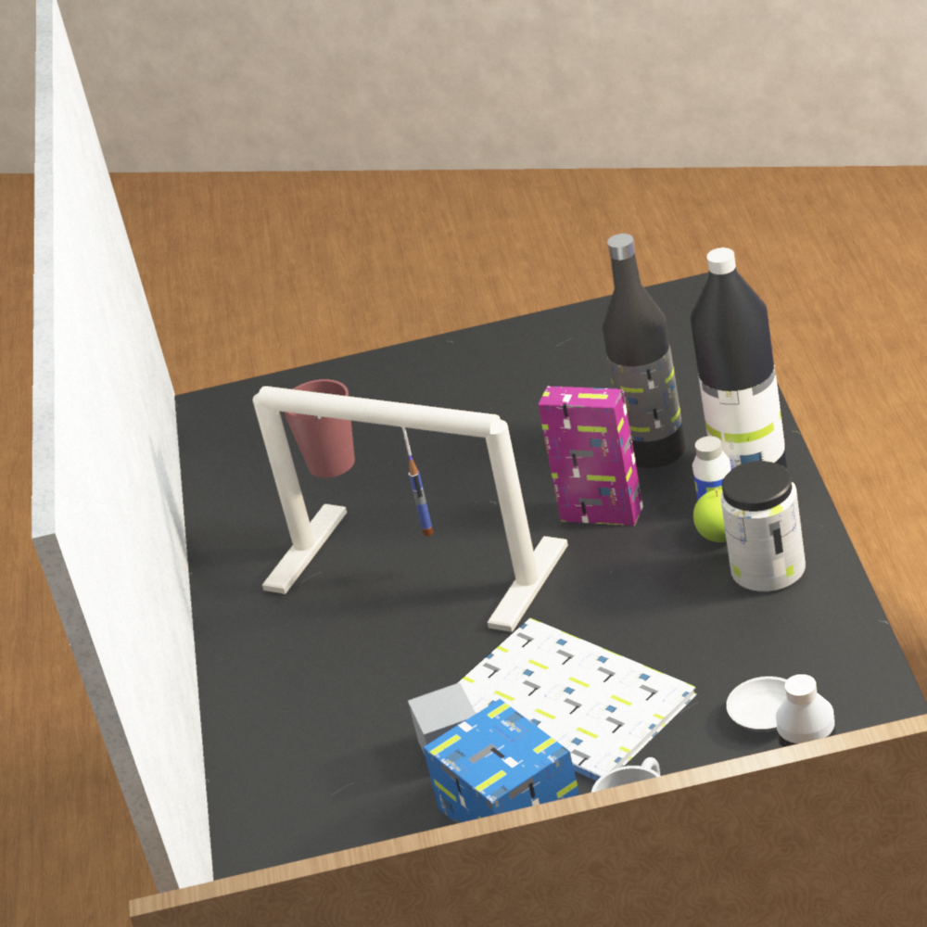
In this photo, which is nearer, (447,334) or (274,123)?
(447,334)

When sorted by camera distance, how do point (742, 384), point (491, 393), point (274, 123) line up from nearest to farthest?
point (742, 384)
point (491, 393)
point (274, 123)

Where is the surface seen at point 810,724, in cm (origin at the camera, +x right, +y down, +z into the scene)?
(34.2, 25.7, 239.8)

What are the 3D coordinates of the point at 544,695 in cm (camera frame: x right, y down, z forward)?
(8.8, 25.2, 263.5)

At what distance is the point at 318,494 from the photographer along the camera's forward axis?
9.953 feet

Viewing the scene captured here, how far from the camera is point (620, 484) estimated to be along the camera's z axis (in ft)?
9.30

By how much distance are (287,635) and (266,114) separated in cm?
290.2

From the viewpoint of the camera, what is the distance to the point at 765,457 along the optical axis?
2840 millimetres

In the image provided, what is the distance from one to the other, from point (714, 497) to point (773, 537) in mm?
133

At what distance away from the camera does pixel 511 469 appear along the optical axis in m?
2.70

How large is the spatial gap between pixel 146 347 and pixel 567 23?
2317 millimetres

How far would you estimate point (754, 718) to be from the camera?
2.56 metres

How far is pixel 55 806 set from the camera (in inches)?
156.40

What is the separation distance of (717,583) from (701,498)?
10.8 cm

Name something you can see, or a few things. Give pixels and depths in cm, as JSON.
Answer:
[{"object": "jar", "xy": [762, 526], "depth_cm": 266.4}, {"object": "marker", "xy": [420, 499], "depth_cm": 279.1}]

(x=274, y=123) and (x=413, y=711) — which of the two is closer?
(x=413, y=711)

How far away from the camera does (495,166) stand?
17.839ft

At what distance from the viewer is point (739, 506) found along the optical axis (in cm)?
266.2
